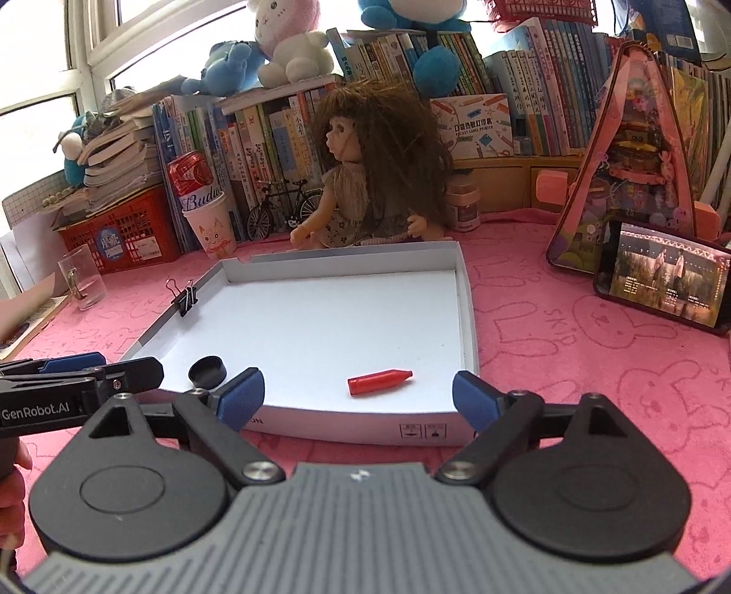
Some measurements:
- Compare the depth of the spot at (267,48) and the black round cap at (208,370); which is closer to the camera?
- The black round cap at (208,370)
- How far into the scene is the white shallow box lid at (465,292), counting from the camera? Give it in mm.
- Around 270 mm
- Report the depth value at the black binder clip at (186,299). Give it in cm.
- Around 34.7 cm
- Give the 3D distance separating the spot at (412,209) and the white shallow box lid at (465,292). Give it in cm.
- Around 16.5 cm
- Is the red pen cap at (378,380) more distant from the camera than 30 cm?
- No
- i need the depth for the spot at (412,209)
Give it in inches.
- Around 15.7 in
